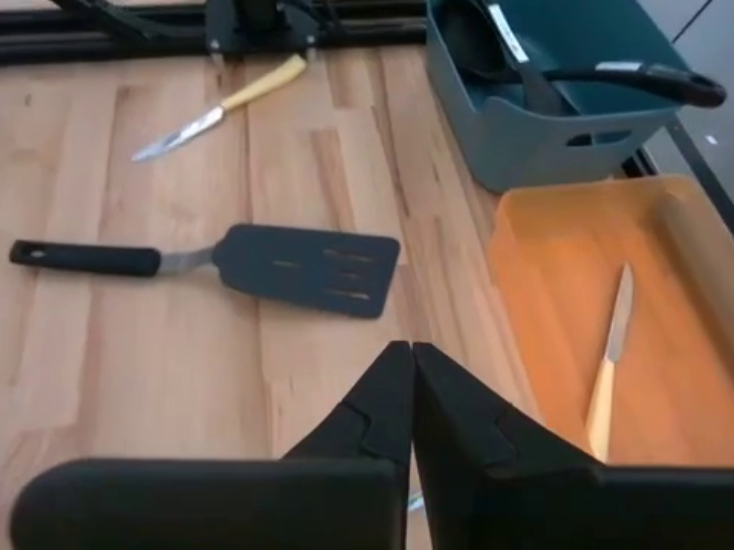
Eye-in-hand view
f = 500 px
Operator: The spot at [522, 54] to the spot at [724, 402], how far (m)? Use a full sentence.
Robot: The 3D distance between the spot at [522, 54] and the spot at [724, 402] comes to 0.354 meters.
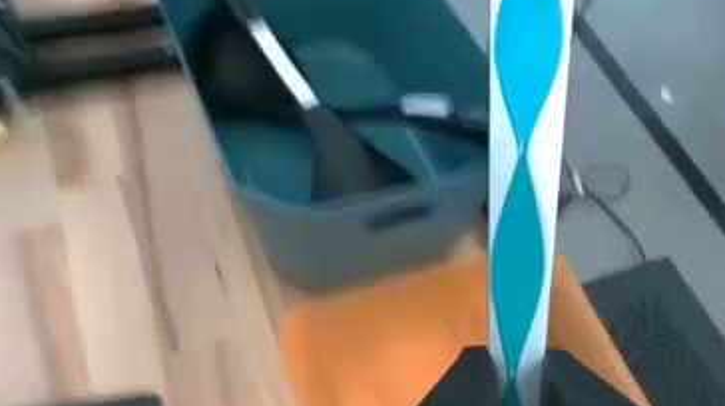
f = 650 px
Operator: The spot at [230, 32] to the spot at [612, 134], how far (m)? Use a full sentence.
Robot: The 3D distance between the spot at [230, 32] and the spot at [612, 134] comes to 1.477 meters.
